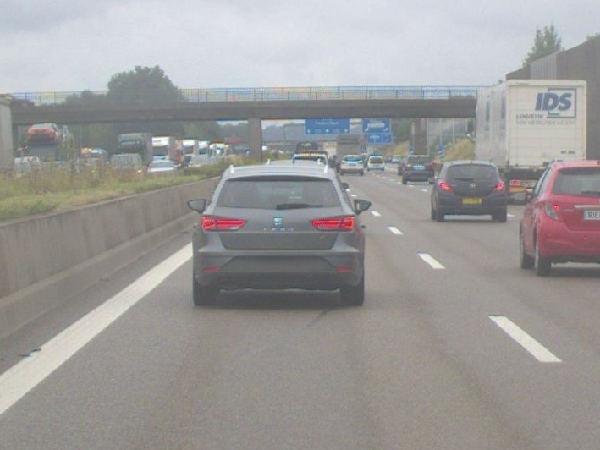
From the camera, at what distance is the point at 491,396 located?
1831cm

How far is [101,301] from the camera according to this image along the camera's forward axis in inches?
1153

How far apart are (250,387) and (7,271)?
4.73 meters

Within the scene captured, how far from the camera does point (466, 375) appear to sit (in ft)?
65.5

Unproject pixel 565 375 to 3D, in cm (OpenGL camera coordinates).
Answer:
(183, -103, -1993)

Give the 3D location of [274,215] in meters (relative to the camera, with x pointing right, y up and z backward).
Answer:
(-0.24, 0.09, -27.17)

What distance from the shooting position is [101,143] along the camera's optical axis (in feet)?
192

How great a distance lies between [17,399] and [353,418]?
2330 mm

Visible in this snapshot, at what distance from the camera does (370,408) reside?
17.5 metres

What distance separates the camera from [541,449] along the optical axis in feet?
49.8

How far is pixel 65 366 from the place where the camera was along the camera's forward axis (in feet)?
66.8

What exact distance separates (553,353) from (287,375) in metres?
3.15

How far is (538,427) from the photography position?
16.2 meters

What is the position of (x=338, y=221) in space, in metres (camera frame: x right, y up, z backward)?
(0.36, 0.04, -27.17)

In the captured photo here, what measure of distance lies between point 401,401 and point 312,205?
948 cm

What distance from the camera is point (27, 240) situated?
25104 millimetres

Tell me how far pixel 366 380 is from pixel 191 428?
364cm
